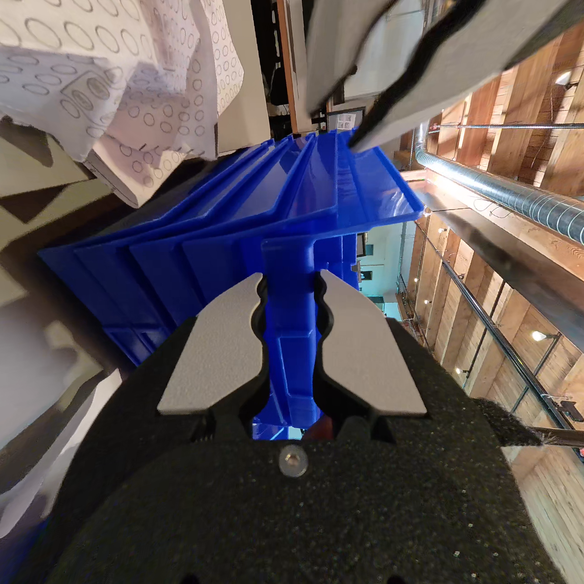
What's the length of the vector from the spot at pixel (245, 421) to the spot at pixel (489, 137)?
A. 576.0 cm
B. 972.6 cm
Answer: A
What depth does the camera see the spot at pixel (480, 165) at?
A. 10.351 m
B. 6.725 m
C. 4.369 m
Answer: C
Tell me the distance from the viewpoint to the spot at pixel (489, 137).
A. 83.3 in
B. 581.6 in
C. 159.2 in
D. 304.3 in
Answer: C
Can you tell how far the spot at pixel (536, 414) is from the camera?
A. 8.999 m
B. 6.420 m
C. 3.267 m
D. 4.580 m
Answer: C
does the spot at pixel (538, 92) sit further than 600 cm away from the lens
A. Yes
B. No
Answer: B
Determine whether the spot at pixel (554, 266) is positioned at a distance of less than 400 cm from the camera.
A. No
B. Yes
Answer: B
